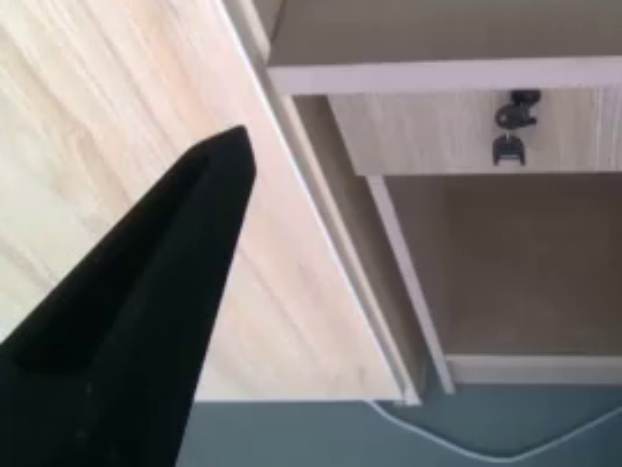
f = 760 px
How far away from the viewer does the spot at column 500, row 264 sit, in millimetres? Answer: 988 millimetres
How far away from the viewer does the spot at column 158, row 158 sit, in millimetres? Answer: 603 millimetres
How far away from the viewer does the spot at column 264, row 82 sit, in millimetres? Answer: 518 millimetres
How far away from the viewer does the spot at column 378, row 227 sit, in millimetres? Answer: 744 millimetres
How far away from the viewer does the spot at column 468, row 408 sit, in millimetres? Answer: 1034 millimetres
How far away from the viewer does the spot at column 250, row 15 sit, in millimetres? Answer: 486 millimetres
